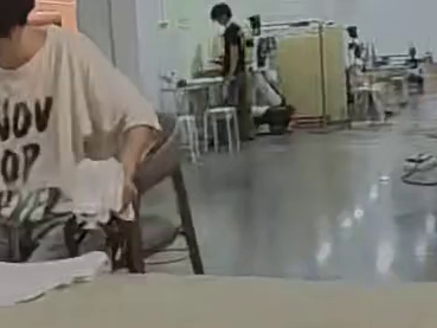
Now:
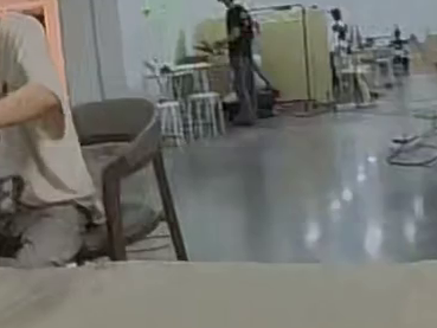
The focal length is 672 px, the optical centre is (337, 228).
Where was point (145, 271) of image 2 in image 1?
[165, 284]
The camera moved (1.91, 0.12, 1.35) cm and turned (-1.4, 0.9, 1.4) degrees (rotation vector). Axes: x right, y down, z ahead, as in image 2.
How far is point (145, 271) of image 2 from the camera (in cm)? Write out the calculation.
Match in image 1: (165, 284)
Lens distortion: too large to triangulate
Estimated depth ≈ 124.3 cm
